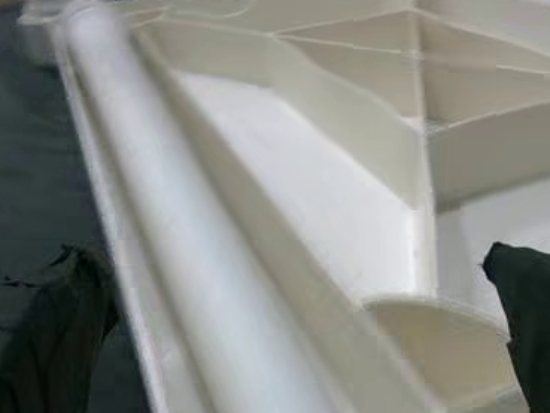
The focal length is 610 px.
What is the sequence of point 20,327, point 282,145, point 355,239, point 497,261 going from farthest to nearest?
point 282,145, point 355,239, point 497,261, point 20,327

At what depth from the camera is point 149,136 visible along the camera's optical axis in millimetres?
233

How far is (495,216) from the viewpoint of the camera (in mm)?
226

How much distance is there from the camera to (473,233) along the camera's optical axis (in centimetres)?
21.6

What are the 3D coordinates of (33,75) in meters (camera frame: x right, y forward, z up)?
(-0.179, 0.457, 0.097)

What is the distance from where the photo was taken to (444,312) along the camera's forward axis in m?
0.142

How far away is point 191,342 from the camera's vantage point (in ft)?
0.528

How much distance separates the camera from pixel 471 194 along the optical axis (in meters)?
0.247

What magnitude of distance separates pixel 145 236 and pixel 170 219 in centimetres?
1.0

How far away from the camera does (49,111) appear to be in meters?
0.394

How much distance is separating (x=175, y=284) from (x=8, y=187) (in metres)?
0.180

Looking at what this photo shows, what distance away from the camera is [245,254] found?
0.177 m

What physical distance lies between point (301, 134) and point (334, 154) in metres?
0.026

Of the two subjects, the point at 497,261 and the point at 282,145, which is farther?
the point at 282,145

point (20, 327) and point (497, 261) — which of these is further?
point (497, 261)

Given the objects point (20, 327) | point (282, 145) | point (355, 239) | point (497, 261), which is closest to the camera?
point (20, 327)

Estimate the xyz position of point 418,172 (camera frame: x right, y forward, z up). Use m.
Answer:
(0.054, 0.235, 0.013)

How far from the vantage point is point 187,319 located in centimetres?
16.6

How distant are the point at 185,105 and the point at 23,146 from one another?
129 millimetres

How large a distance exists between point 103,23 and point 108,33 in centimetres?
2.0

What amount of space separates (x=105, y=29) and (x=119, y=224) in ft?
0.637

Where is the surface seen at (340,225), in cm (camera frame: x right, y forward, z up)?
(2.4, 22.7, -0.7)

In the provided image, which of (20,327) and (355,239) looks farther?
(355,239)
